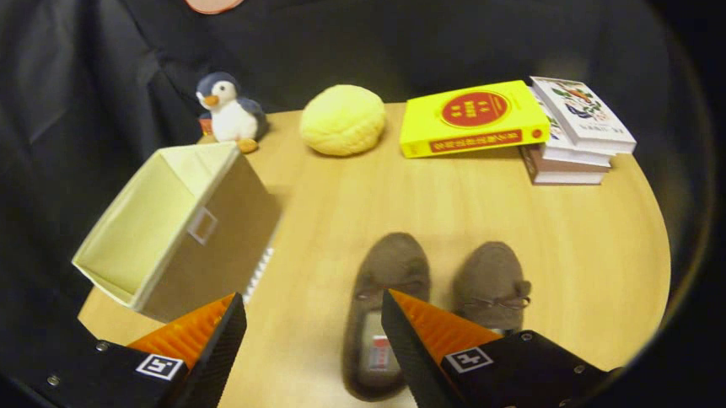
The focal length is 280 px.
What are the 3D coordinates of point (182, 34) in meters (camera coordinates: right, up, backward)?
(-0.582, 0.660, -0.617)

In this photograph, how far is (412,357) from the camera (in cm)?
9.5

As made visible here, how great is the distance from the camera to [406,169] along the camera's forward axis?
482 mm

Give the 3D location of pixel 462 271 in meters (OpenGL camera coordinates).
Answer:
(0.120, -0.092, -0.306)

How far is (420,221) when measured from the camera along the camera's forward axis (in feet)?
1.331

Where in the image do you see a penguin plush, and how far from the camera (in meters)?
[228,110], 0.529 meters

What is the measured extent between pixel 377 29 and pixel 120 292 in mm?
764

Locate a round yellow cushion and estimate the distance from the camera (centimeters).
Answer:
[343,120], 46.0 centimeters

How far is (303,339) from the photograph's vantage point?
306 millimetres

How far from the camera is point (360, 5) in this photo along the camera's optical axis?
0.481 metres

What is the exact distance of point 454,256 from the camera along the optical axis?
0.356 metres

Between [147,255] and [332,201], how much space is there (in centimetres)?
34.2

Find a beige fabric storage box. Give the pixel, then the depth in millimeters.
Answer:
[180, 236], 232 millimeters

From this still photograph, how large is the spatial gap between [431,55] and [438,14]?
0.121 m

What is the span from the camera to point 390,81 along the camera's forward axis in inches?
25.41

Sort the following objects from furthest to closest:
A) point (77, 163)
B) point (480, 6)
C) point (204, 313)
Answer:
1. point (77, 163)
2. point (480, 6)
3. point (204, 313)

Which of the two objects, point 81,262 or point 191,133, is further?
point 191,133

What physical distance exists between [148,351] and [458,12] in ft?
2.387

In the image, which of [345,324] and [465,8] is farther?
[465,8]

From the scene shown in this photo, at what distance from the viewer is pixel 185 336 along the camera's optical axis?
0.084 m

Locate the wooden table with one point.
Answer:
[606, 240]

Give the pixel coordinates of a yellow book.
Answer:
(472, 118)
